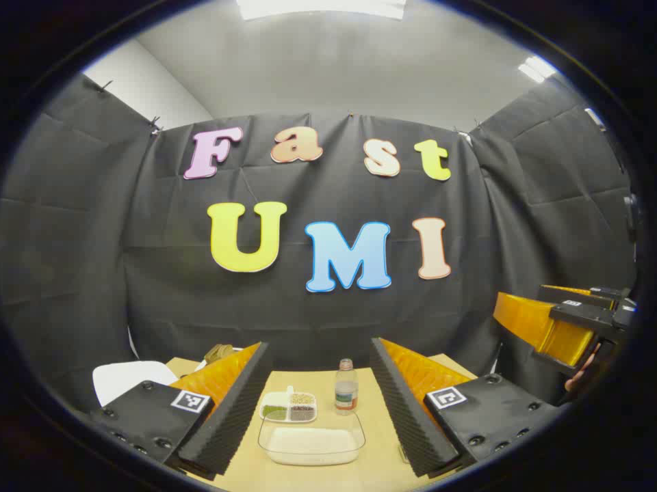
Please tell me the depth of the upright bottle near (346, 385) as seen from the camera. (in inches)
18.6 inches
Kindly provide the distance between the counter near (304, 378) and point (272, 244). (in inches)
25.6 inches
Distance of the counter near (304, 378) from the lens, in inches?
28.1 inches
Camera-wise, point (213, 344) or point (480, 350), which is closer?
Point (480, 350)
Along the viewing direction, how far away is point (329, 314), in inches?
35.2 inches
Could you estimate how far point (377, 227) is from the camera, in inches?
37.3 inches
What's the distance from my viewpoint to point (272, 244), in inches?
35.6 inches
